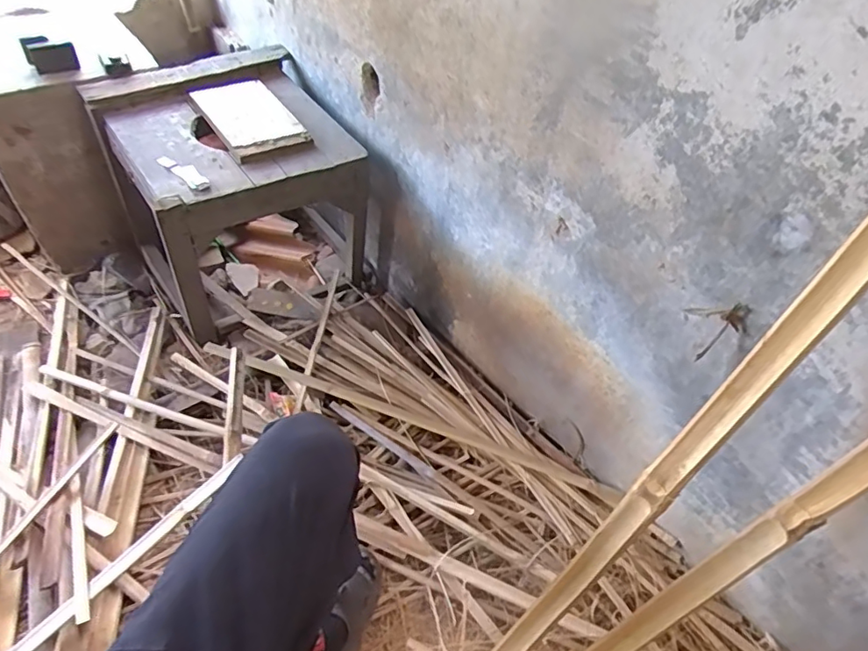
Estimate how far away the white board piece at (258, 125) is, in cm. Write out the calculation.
Edge pixels: (189, 93), (311, 141)
True size ≈ 26.8 cm
Size in pixels = √((311 - 189)² + (141 - 93)²) = 131 px
Focal length ≈ 540 px
Depth = focal length · true size / size in pixels = 540 · 26.8 / 131 = 110.5 cm
